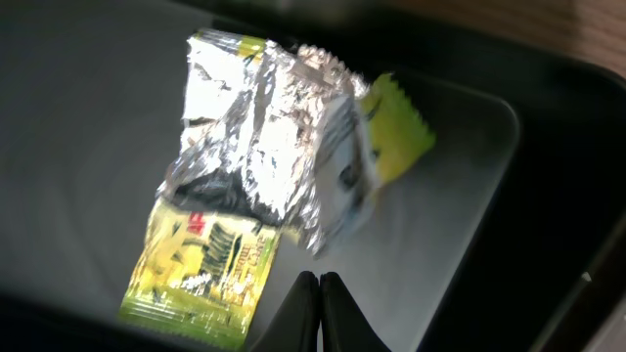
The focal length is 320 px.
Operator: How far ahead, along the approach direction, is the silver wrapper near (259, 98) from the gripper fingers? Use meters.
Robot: Around 0.030 m
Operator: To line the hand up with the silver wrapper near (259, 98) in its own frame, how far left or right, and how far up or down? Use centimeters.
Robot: Left 1.7 cm / up 5.0 cm
